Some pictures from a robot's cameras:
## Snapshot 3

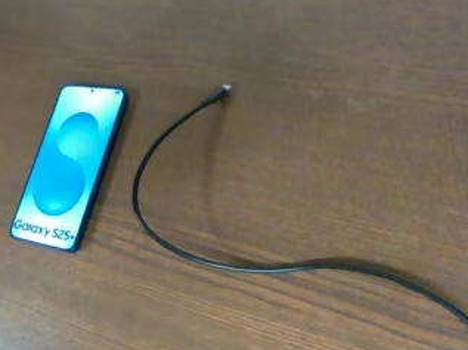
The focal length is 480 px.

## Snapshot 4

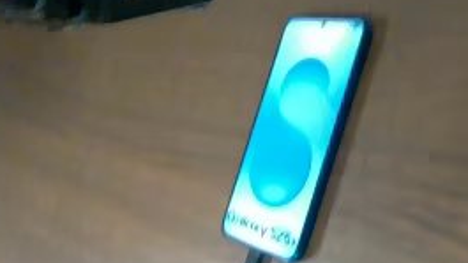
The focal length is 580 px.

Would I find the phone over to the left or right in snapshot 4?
right
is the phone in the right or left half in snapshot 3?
left
